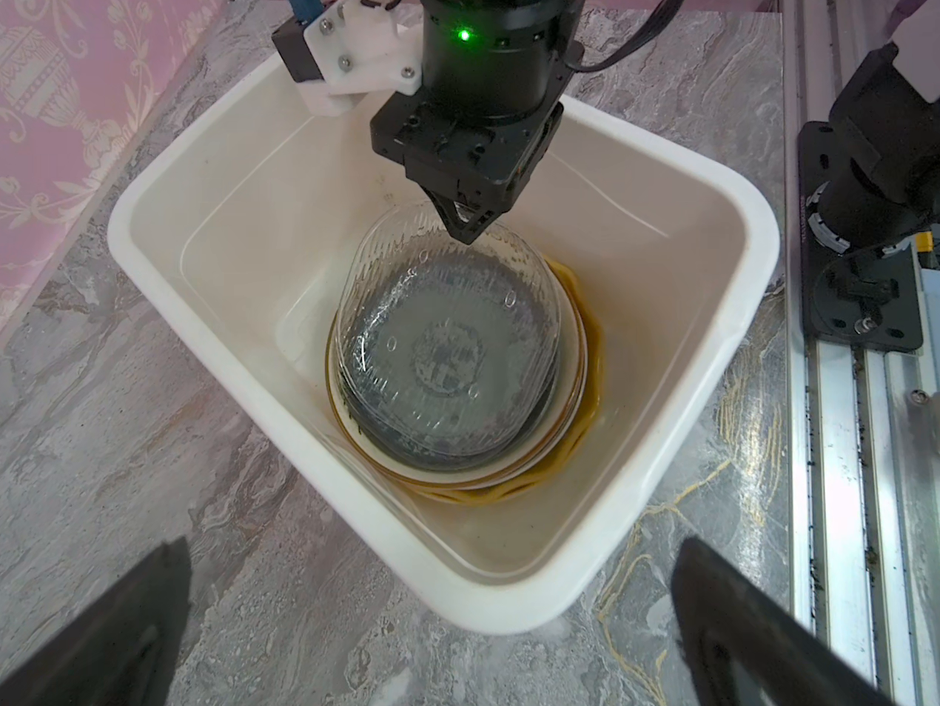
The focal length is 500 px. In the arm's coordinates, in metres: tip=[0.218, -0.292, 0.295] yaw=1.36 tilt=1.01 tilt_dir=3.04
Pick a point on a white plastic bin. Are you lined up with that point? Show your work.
White plastic bin: pixel (248, 216)
Where the gripper would land, going straight down: (480, 581)
Gap right in the image: about -0.173 m
Gap up in the image: about 0.235 m
Image right, in the arm's axes = (cos(yaw), sin(yaw)) = (cos(1.36), sin(1.36)) = (0.209, 0.978)
Image up, in the arm's axes = (-sin(yaw), cos(yaw)) = (-0.978, 0.209)
Move = gap right * image right + gap up * image up = -0.173 * (0.209, 0.978) + 0.235 * (-0.978, 0.209) = (-0.266, -0.120) m
Target = tip + move = (0.218, -0.292) + (-0.266, -0.120) = (-0.048, -0.412) m
Length of the move = sqrt((-0.266)^2 + (-0.120)^2) = 0.292 m
Lined up (within 0.02 m)? 0.292 >= 0.02, so no
